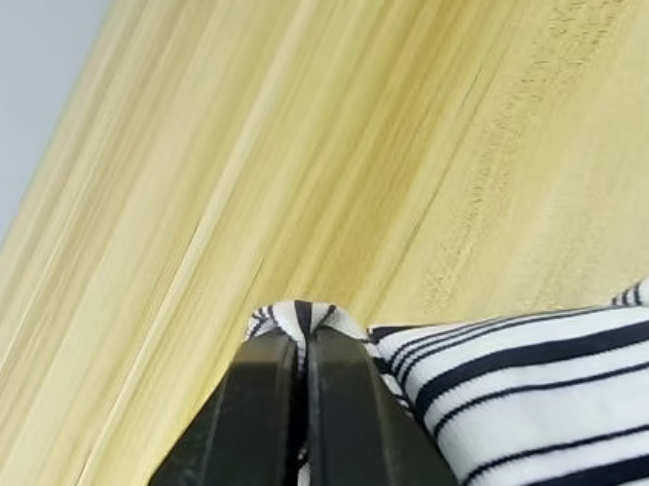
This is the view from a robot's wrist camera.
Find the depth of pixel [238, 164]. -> Seen from the camera, pixel [238, 164] lies at a depth of 28.7 centimetres.
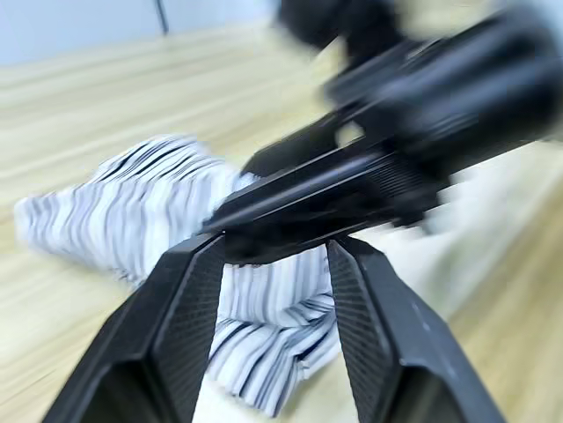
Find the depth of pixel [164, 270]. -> Seen from the camera, pixel [164, 270] lies at a depth of 6.8 centimetres.
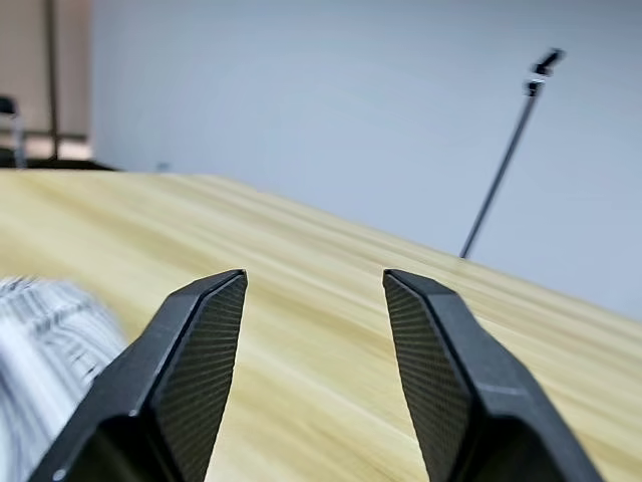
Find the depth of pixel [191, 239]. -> Seen from the camera, pixel [191, 239] lies at a depth of 46.1 centimetres.
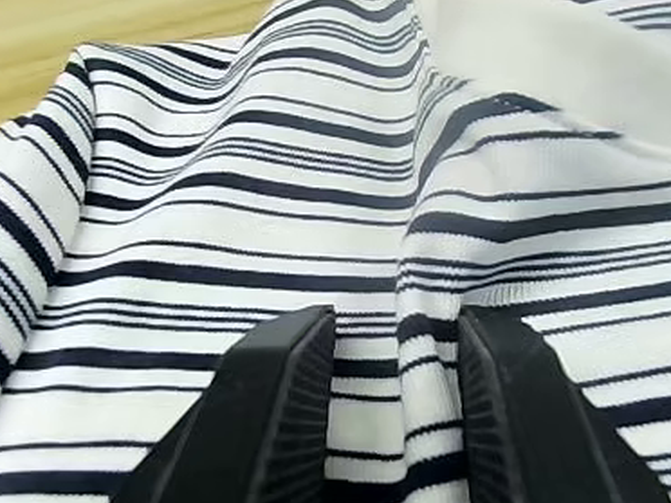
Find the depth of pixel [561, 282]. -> Seen from the camera, pixel [561, 282] lies at a depth of 9.6 centimetres.
